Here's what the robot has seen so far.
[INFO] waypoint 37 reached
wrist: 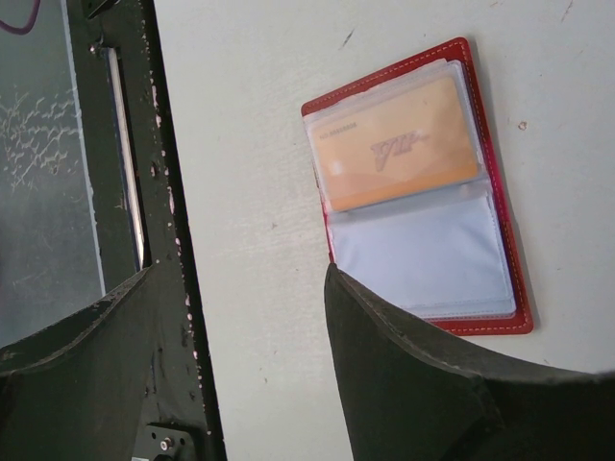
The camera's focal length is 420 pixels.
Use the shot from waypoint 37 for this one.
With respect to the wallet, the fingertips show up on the left side of the frame.
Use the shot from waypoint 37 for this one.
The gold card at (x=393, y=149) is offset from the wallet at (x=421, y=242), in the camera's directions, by 0.015 m to the left, 0.053 m up and 0.002 m forward.
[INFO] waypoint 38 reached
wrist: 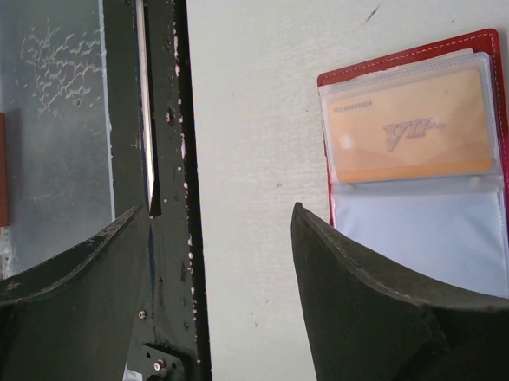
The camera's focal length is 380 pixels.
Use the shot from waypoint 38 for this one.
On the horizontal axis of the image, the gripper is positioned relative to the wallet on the left.
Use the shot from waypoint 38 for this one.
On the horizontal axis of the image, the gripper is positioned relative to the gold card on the left.
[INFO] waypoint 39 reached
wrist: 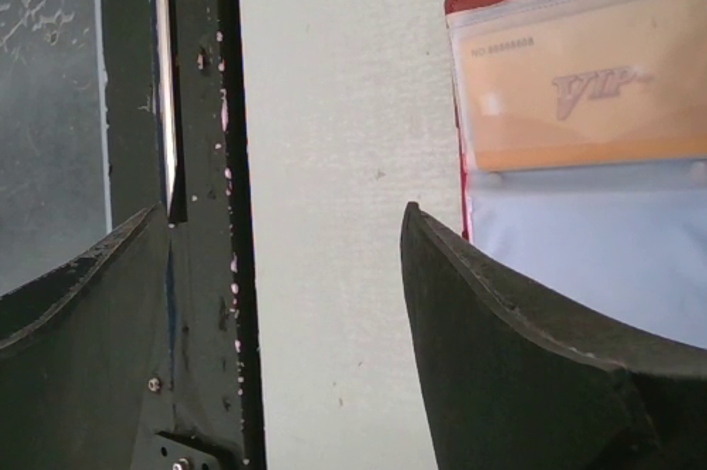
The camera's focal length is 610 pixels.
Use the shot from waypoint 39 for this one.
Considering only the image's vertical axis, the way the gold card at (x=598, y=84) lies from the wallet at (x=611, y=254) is up.
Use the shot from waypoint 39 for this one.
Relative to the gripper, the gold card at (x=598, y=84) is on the right.
